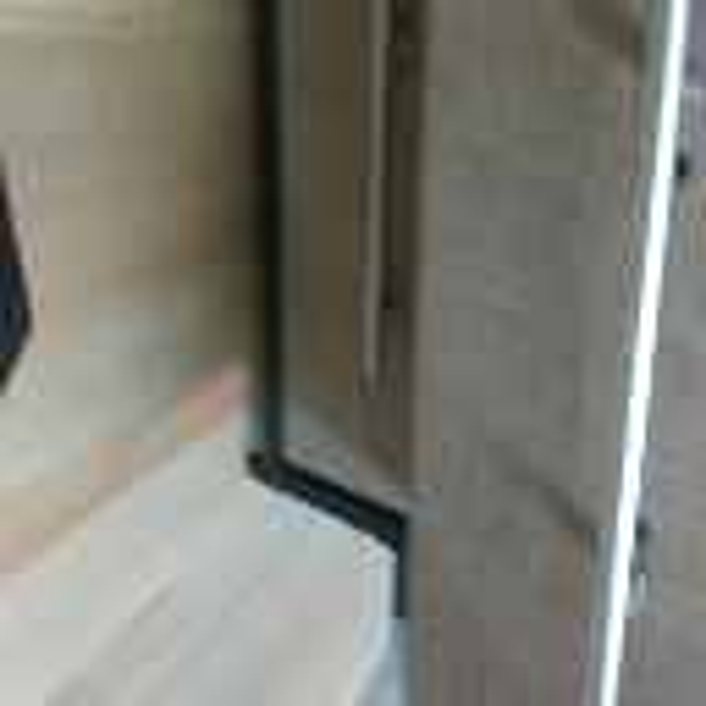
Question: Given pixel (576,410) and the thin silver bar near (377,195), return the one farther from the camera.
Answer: thin silver bar near (377,195)

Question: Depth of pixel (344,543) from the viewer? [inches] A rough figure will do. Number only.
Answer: 32

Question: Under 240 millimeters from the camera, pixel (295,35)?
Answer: no

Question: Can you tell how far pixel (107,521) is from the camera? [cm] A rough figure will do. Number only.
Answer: 47

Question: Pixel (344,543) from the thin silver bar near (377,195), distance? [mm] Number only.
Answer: 417

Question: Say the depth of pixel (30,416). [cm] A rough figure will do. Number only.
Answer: 41

